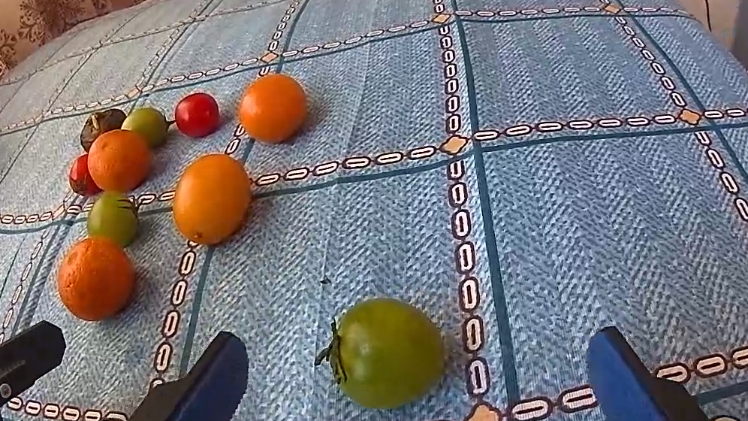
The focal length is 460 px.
- A robot must accept the correct claim about distance to the camera. Which does it accept: the green fruit at (385, 353) is nearer or the orange at (210, 204) is nearer?
- the green fruit is nearer
- Put a dot at the midpoint of the green fruit at (385, 353) and the dark wrinkled fruit at (110, 119): is the dark wrinkled fruit at (110, 119) to the dot's right or left?
- left
- Which of the green fruit at (385, 353) or the dark wrinkled fruit at (110, 119) could the wrist camera touch with a shorter straight move?
- the green fruit
- A vertical line starts at the photo's centre and slides sideways. To reach a side edge without ever crossing the dark wrinkled fruit at (110, 119), which way should it slide, right or left?
- right
- Moving your eyes upward from the bottom of the picture, which do you hit first: the dark wrinkled fruit at (110, 119) or the orange at (210, 204)?
- the orange
- Turn the image a quarter turn counterclockwise. Which of the green fruit at (385, 353) or the orange at (210, 204) would then be further right?
- the green fruit
